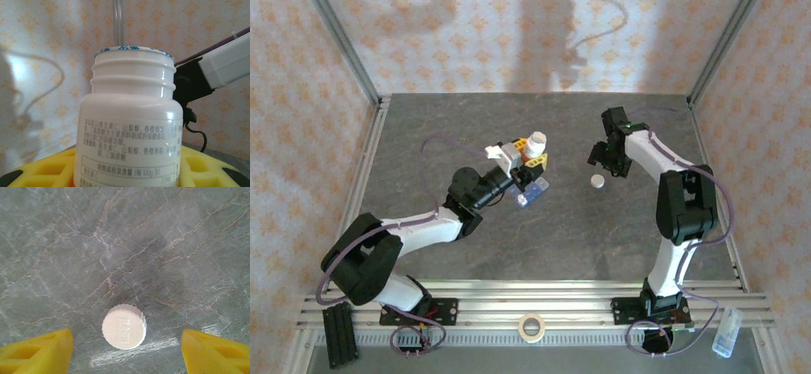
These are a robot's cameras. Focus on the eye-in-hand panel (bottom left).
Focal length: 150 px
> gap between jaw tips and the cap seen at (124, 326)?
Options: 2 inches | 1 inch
2 inches
